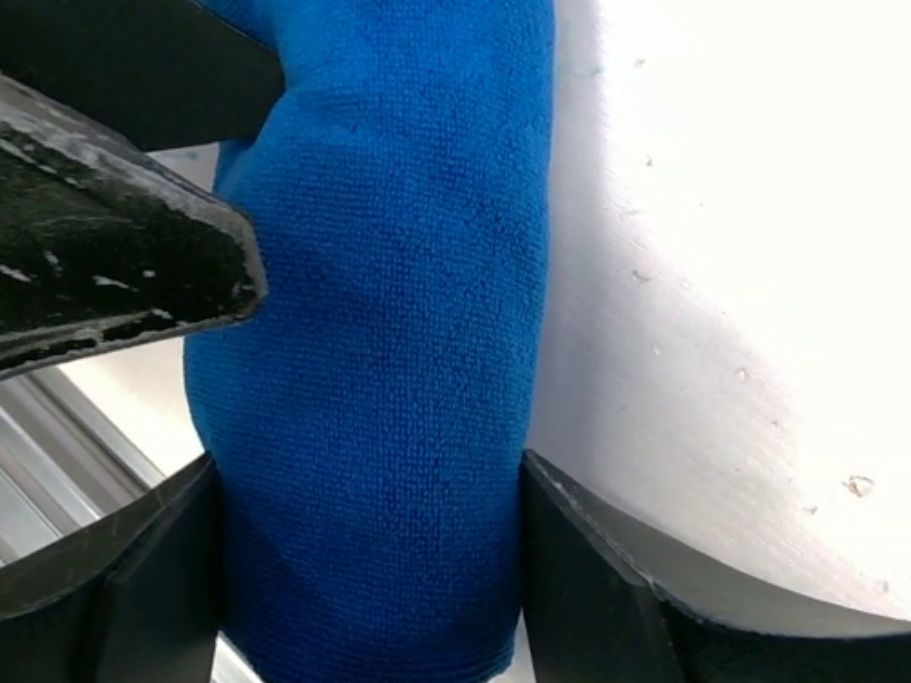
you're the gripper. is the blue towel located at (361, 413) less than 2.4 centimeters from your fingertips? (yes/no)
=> No.
